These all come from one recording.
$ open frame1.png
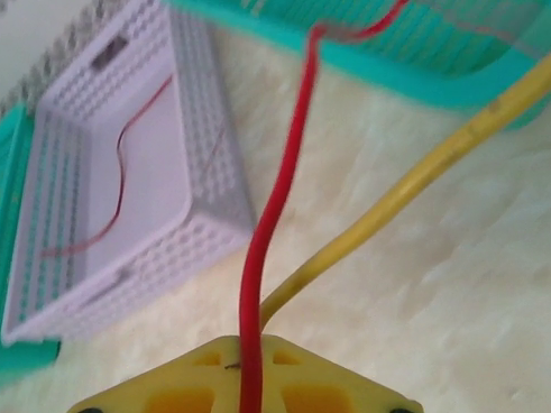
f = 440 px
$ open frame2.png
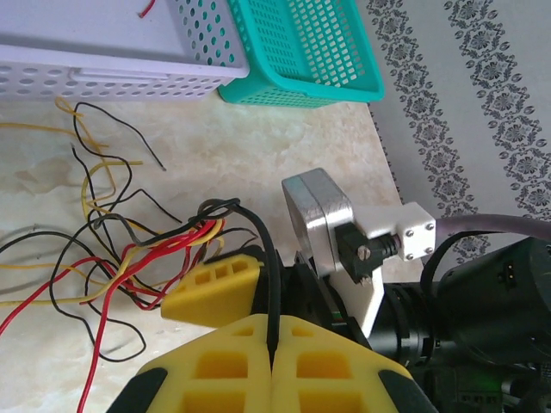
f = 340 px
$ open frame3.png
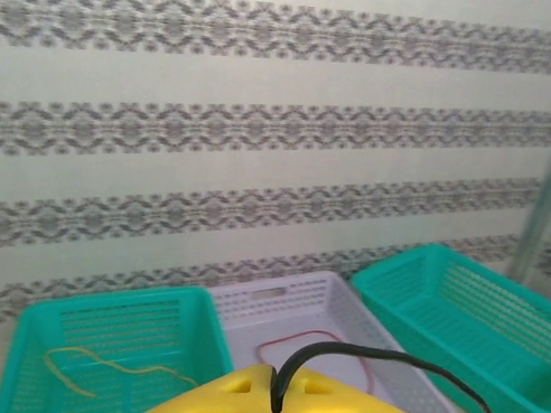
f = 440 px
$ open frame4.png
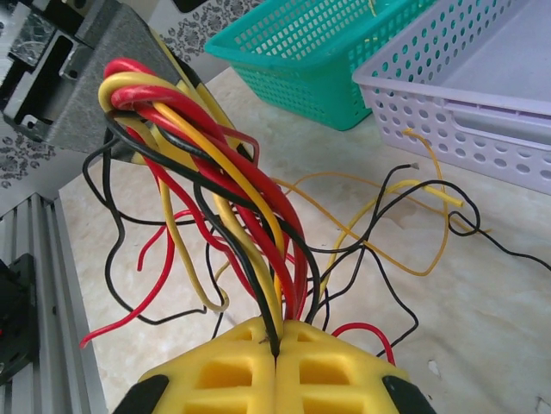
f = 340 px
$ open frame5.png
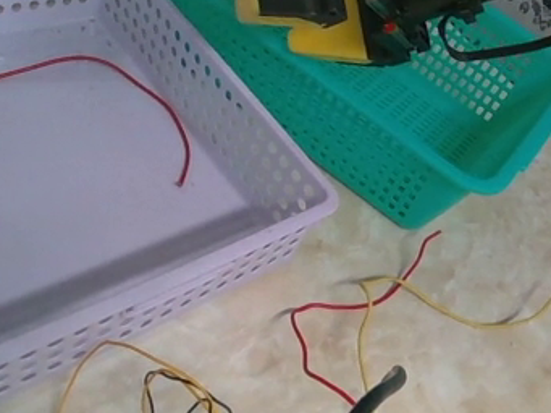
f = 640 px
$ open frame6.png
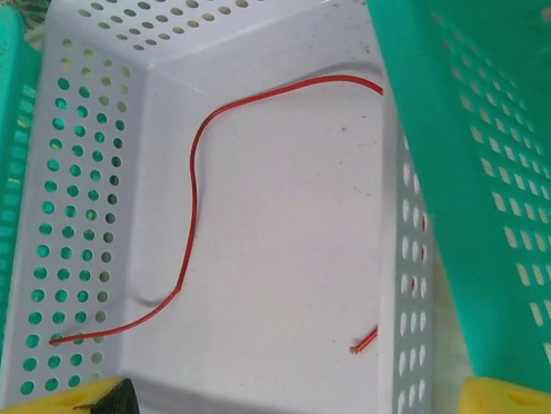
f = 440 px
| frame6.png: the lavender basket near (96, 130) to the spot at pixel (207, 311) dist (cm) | 16.0 |
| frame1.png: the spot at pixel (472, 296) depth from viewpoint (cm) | 24.4 |
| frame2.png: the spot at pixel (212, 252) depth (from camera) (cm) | 34.7 |
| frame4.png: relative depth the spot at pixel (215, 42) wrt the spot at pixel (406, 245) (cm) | 20.4 |
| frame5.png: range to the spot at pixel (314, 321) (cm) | 46.3 |
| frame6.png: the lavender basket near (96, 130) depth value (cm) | 33.3 |
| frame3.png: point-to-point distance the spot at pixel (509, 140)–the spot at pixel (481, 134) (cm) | 7.1 |
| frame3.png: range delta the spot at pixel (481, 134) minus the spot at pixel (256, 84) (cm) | 17.2 |
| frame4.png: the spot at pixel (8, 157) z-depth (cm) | 59.4 |
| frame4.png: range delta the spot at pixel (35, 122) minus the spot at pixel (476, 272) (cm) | -9.1 |
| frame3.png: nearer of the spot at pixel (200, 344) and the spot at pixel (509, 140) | spot at pixel (200, 344) |
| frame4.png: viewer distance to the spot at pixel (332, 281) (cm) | 26.1 |
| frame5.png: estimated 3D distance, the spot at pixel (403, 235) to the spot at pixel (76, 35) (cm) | 33.9 |
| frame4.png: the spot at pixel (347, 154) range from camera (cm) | 35.4 |
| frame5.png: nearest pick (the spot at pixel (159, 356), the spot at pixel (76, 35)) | spot at pixel (159, 356) |
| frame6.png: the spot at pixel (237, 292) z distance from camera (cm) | 27.7 |
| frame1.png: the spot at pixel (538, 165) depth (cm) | 24.7 |
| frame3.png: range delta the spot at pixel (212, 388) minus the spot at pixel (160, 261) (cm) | -62.7 |
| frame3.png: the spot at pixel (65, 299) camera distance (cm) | 62.0 |
